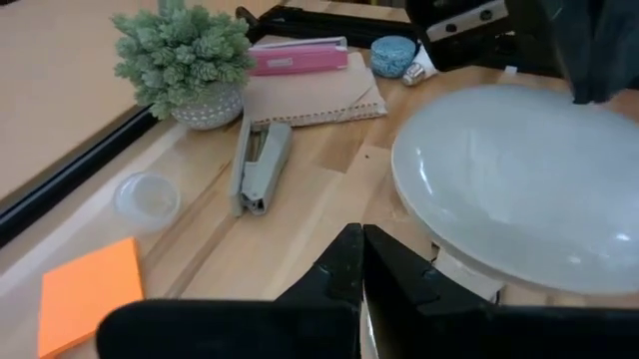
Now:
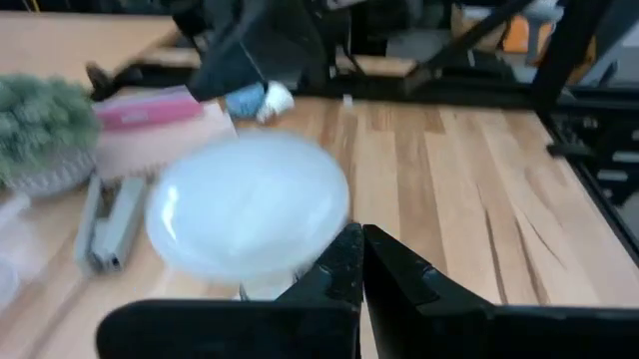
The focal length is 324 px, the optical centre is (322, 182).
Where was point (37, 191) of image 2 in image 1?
[196, 125]
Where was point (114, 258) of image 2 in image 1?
[260, 201]
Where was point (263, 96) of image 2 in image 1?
[413, 54]
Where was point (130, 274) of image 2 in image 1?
[273, 216]
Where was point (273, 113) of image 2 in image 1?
[422, 74]
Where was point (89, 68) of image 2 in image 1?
[238, 13]
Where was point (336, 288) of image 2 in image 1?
on the gripper
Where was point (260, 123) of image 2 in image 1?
[405, 84]
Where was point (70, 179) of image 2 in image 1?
[223, 117]
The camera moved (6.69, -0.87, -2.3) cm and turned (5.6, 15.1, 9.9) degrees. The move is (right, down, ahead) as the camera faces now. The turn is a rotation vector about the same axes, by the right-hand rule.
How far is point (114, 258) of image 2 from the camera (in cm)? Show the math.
Match in image 1: (260, 201)
Lens distortion: small
Corrected for the turn = (260, 201) rotated by (-5.6, -15.1, -9.9) degrees = (171, 256)
Parallax in x = 171 - 114 = 57 px
Pixels from centre = 171 - 322 = -151 px
Depth = (focal length * move right - pixels from centre * move ahead) / parallax = (324 * 6.69 - (-151) * (-2.3)) / 57 = (2167.56 - 347.3) / 57 = 1820.26 / 57 = 31.9 cm
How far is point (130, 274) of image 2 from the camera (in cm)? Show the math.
Match in image 1: (273, 216)
Lens distortion: small
Corrected for the turn = (273, 216) rotated by (-5.6, -15.1, -9.9) degrees = (189, 269)
Parallax in x = 189 - 130 = 59 px
Pixels from centre = 189 - 322 = -133 px
Depth = (focal length * move right - pixels from centre * move ahead) / parallax = (324 * 6.69 - (-133) * (-2.3)) / 59 = (2167.56 - 305.9) / 59 = 1861.66 / 59 = 31.6 cm
